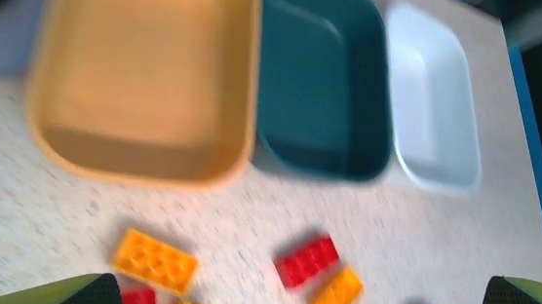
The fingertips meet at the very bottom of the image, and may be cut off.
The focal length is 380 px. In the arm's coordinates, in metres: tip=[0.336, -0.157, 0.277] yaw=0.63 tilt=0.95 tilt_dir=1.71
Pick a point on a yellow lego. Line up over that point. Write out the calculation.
Yellow lego: at (145, 258)
Where the gripper would land: (124, 285)
Error right in the picture ≈ 0.010 m
Error up in the picture ≈ 0.022 m
Picture right, in the arm's axes = (cos(yaw), sin(yaw)) = (cos(0.63), sin(0.63)) = (0.808, 0.589)
Picture up, in the arm's axes = (-sin(yaw), cos(yaw)) = (-0.589, 0.808)
Move = error right × picture right + error up × picture up = 0.010 × (0.808, 0.589) + 0.022 × (-0.589, 0.808) = (-0.005, 0.024) m
New position = tip + move = (0.336, -0.157) + (-0.005, 0.024) = (0.331, -0.133) m
Distance to move = √((-0.005)² + 0.024²) = 0.025 m
Already lined up (within 0.02 m)? 0.025 ≥ 0.02, so no
